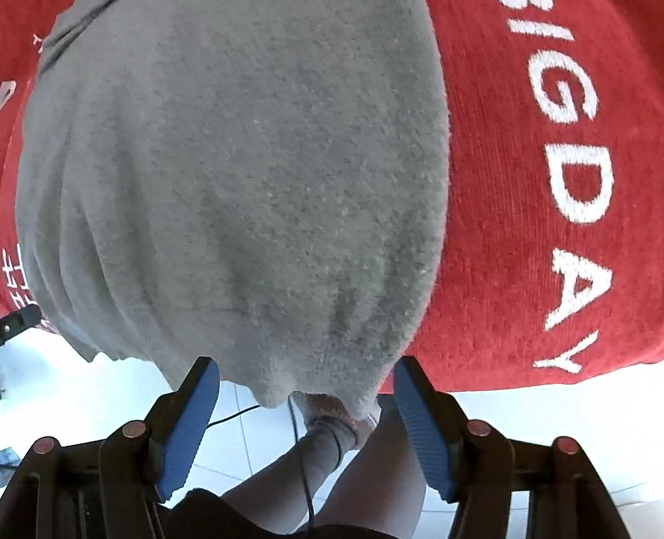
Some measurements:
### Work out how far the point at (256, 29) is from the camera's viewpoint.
About 11.2 cm

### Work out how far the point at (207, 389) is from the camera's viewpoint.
About 10.2 cm

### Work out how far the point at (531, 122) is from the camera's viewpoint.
About 10.3 cm

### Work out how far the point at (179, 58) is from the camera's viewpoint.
About 12.5 cm

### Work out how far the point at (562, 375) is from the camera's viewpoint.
About 13.2 cm

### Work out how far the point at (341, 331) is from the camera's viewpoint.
About 13.9 cm

